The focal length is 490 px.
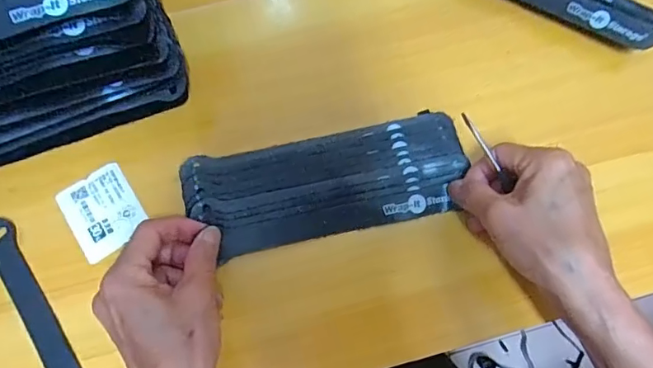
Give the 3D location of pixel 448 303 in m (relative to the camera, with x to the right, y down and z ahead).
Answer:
(0.084, 0.082, 0.336)

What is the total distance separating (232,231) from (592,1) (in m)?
0.311

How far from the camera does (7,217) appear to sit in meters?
0.344

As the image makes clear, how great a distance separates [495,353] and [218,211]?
0.622 meters

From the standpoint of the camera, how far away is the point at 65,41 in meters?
0.290

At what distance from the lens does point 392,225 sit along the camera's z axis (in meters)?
0.342

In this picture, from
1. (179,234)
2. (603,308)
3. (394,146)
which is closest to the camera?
(603,308)

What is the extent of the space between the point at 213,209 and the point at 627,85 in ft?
1.057

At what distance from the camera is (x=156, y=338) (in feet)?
0.865

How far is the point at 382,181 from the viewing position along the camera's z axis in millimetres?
348

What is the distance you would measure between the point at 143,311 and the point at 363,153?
0.180 metres

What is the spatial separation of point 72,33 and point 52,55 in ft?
0.069

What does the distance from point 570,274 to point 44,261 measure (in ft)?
1.123

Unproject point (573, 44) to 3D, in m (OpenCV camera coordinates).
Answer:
(0.191, -0.108, 0.377)

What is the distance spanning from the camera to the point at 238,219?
0.342 metres

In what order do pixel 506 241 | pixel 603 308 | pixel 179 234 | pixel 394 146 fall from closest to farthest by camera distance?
1. pixel 603 308
2. pixel 506 241
3. pixel 179 234
4. pixel 394 146

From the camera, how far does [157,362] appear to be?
259 mm

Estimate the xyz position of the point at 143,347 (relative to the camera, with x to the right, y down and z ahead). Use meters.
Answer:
(-0.099, 0.088, 0.263)

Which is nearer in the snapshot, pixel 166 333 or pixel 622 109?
pixel 166 333

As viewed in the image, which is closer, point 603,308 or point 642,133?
point 603,308

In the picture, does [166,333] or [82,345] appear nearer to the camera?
[166,333]

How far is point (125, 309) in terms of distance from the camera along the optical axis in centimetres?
26.9

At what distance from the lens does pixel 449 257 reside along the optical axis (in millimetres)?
337
